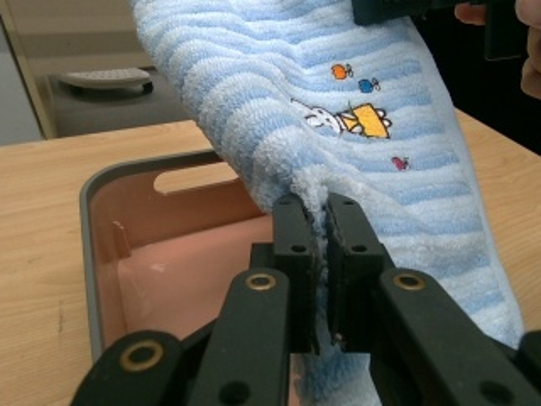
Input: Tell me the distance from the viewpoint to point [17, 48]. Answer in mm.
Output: About 1150 mm.
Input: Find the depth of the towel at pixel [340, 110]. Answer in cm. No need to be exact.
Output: About 18 cm.
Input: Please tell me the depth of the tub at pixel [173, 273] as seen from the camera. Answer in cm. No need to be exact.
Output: About 32 cm.
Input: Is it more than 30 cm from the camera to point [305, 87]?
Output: No.
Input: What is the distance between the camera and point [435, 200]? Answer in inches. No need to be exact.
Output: About 7 in.
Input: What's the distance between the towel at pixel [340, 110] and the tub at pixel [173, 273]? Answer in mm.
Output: About 214 mm.
